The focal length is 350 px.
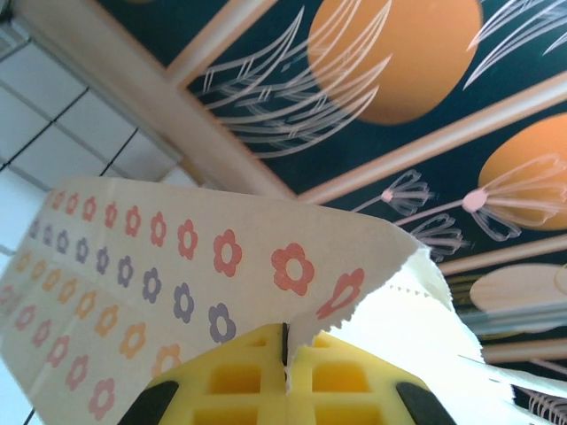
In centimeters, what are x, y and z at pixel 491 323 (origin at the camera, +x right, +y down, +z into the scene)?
(56.2, 29.3, 93.1)

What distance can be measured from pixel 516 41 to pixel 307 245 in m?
0.51

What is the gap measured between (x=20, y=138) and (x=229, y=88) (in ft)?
1.04

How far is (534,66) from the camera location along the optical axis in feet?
1.54

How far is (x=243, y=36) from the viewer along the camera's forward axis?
51.9cm

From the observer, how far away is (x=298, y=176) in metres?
0.71

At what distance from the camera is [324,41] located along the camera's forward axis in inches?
19.73

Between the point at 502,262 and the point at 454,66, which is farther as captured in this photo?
the point at 502,262

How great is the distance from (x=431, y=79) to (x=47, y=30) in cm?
62.0

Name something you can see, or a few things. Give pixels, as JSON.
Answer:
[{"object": "paper bag", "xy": [177, 266]}]

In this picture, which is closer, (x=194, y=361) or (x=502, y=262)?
(x=194, y=361)

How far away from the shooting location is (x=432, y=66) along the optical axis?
49.6cm

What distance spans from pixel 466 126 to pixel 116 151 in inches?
22.79

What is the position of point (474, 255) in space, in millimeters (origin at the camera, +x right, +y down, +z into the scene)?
(430, 91, 777)

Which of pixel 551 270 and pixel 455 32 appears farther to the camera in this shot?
pixel 551 270

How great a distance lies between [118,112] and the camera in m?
0.62

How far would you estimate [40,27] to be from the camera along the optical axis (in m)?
0.57

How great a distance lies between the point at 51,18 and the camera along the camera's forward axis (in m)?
0.56
